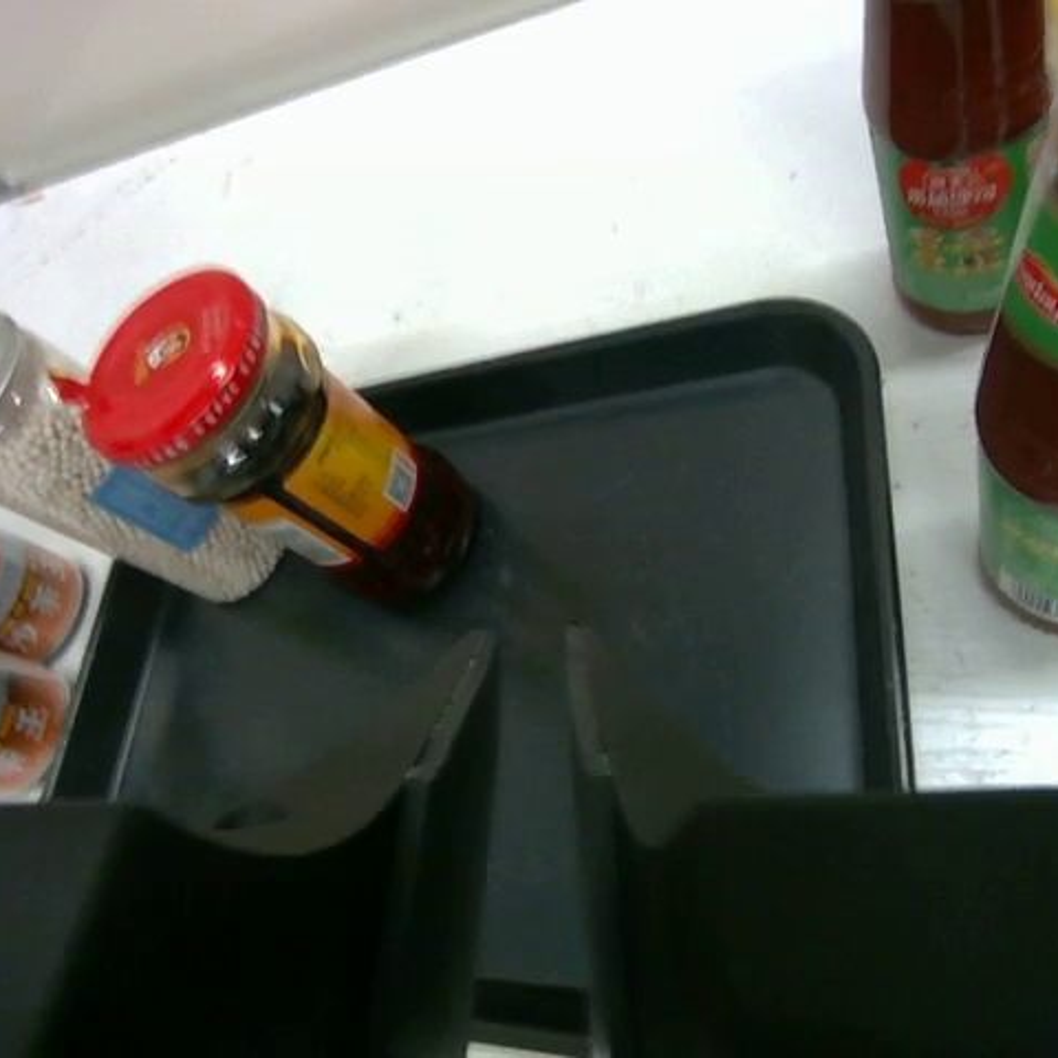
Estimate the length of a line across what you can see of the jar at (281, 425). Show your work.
True size ≈ 13.9 cm
Edge pixels: (113, 335), (472, 528)
Size in the image = √((472 − 113)² + (528 − 335)²) = 408 px
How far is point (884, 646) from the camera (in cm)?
24.3
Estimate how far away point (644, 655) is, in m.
0.297
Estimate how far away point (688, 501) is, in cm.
31.5
